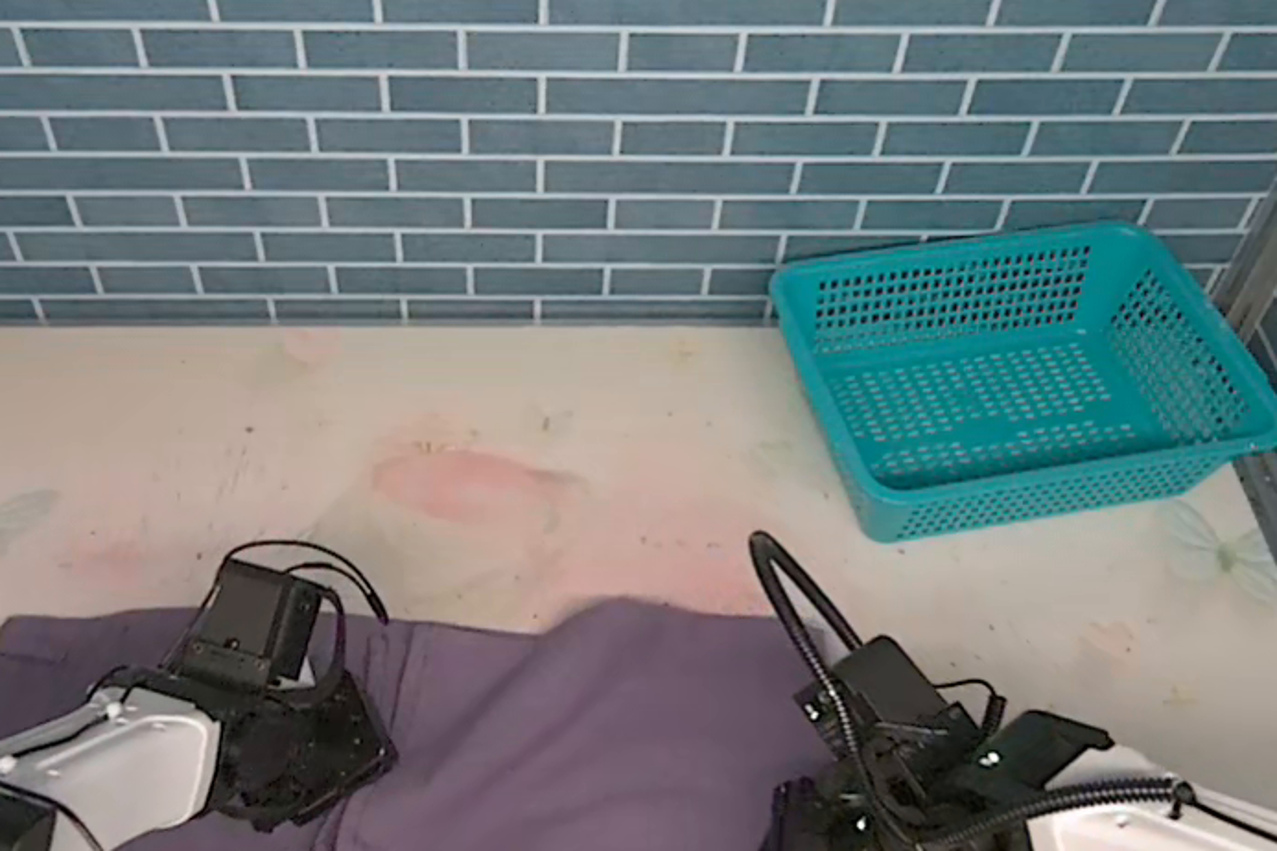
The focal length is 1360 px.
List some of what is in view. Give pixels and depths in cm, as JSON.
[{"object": "teal plastic basket", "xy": [970, 382], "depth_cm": 119.9}]
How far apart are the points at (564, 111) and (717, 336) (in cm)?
27.1
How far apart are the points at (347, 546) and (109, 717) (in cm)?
47.1
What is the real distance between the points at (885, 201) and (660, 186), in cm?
19.6
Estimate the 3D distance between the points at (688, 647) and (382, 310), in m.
0.46
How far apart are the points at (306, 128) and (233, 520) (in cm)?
32.6
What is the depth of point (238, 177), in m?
1.14
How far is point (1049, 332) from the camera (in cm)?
121.9
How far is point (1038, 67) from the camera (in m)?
1.06
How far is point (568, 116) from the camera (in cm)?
109.7
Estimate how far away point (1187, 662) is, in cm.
103.0
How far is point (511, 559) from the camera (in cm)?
108.0
